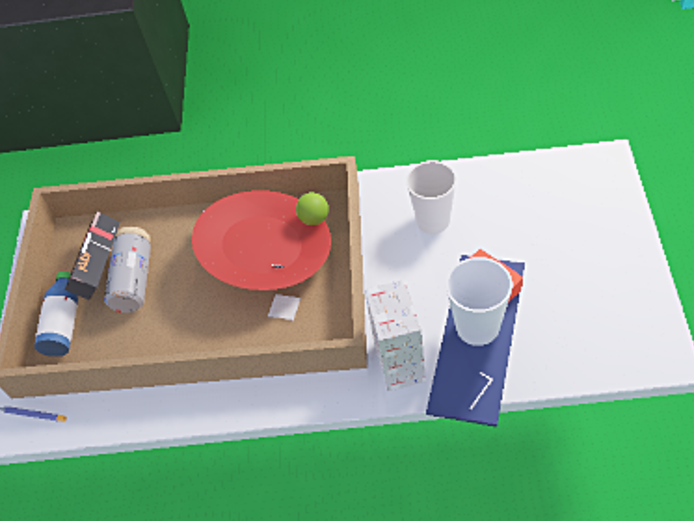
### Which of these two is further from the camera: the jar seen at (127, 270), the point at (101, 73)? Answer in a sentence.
Of the jar seen at (127, 270) and the point at (101, 73), the more distant from the viewpoint is the point at (101, 73).

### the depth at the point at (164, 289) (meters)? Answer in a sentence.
The point at (164, 289) has a depth from the camera of 1.49 m.

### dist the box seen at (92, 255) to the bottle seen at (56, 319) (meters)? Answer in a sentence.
The actual distance between the box seen at (92, 255) and the bottle seen at (56, 319) is close to 0.12 m.

